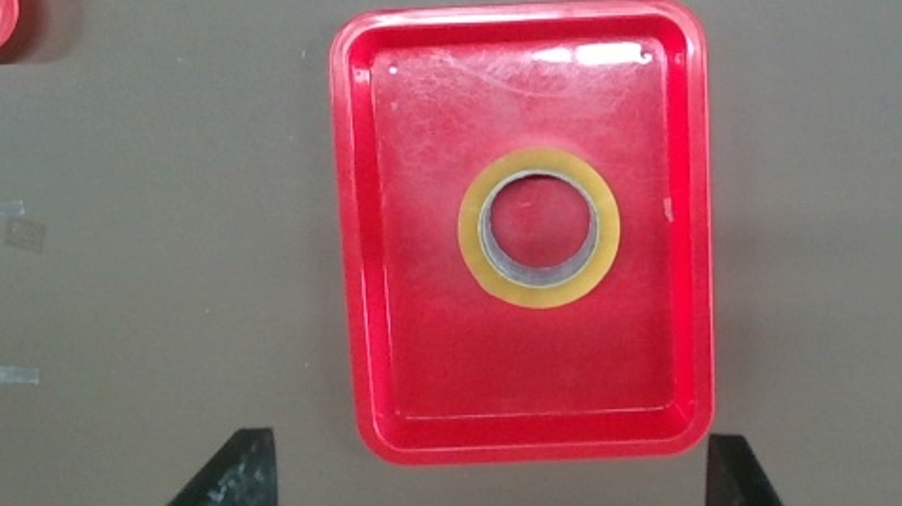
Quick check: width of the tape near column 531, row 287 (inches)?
4.3
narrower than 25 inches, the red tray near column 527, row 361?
yes
